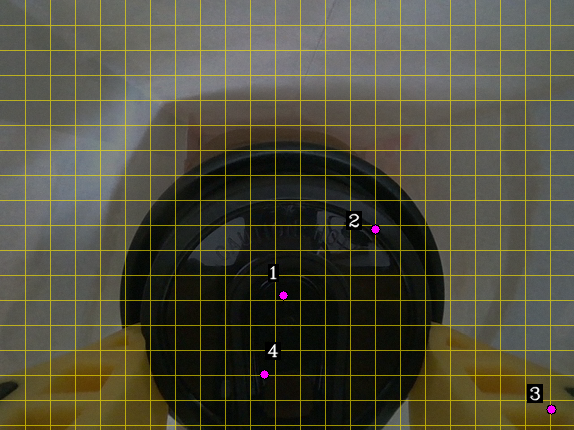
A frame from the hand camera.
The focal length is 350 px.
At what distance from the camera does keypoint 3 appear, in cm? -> Keypoint 3 sits about 5.6 cm away.
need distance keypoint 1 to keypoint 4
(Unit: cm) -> It comes to 1.9 cm.
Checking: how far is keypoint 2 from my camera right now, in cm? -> Close to 7.8 cm.
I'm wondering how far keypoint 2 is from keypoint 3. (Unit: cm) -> 4.2 cm
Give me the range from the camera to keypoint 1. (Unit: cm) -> It's roughly 7.9 cm from the lens.
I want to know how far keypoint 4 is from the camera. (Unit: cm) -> Its depth is about 8.0 cm.
